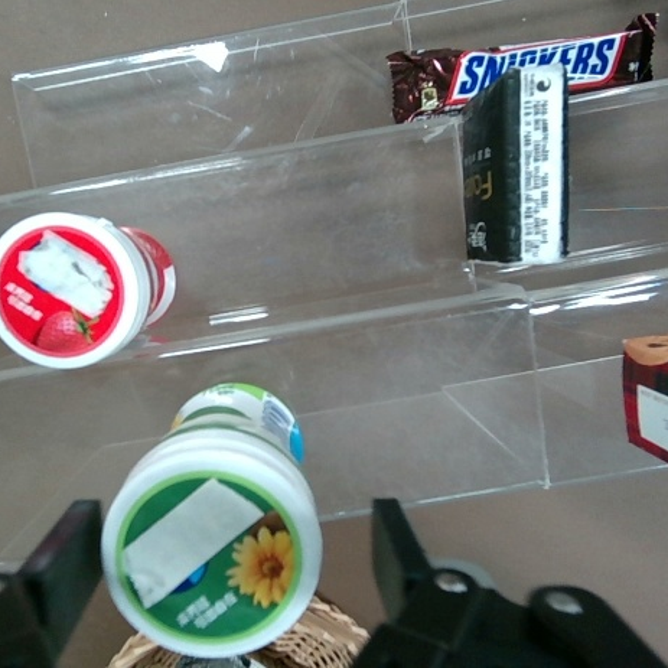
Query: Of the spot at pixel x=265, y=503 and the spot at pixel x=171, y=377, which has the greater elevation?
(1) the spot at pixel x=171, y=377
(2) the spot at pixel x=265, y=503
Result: 2
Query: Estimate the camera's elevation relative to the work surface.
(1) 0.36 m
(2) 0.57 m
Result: 1
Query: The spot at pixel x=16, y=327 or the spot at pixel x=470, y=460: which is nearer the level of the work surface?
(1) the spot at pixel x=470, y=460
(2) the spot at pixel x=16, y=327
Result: 1
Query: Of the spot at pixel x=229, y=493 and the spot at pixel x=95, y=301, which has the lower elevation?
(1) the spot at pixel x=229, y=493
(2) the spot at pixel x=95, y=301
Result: 2
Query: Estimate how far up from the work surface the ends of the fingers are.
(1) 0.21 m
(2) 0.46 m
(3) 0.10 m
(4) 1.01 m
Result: 1
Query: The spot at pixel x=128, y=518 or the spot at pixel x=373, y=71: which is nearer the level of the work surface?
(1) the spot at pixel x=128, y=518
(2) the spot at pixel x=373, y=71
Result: 2
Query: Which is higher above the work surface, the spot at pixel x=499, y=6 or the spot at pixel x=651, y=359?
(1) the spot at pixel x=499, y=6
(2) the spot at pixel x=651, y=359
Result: 2
